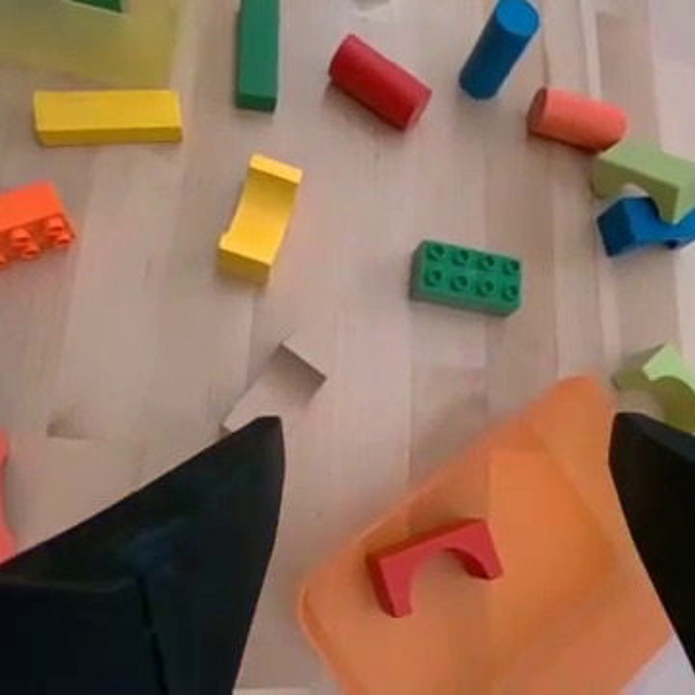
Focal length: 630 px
Which direction, right or left, gets the red block at (367,76) over to the long yellow block at (80,116)? left
Compared with 70mm, is the long yellow block at (80,116) narrower? yep
With the long yellow block at (80,116) as the goal, is the required motion of the orange tray at (555,628) to the left or to the right in the image? left
Does the red block at (367,76) measure wider than 40mm? nope
Which way along the image's horizontal axis does the orange tray at (555,628) need to go to meet the green bar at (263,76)? Reply with left or right. left
To reach the orange tray at (555,628), which vertical direction in the picture must the red block at (367,76) travel? down
